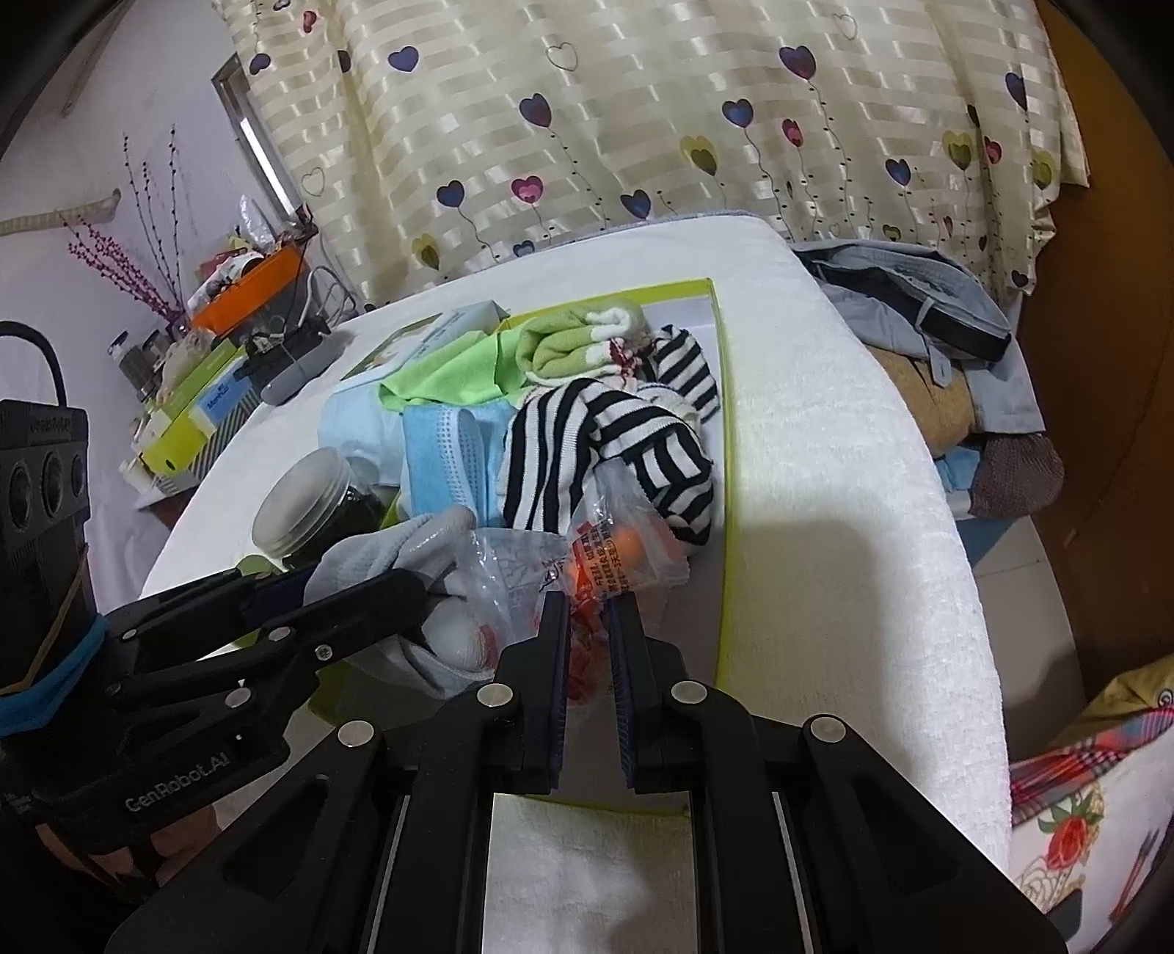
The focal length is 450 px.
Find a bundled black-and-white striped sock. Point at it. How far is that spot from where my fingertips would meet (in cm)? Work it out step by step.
Where the fingertips would meet: at (587, 616), depth ≈ 12.9 cm
Bundled black-and-white striped sock: at (585, 422), depth ≈ 14.8 cm
Ahead = object depth − fingertip depth = 14.8 − 12.9 = 1.9 cm
Right of the fingertips ≈ -0.1 cm
Down from the fingertips ≈ -5.9 cm
Total distance = √(ahead² + right² + down²) = √(1.9² + (-0.1)² + (-5.9)²) = 6.2 cm
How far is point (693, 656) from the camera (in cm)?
14.6
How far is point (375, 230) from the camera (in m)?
0.60
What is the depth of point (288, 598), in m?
0.13
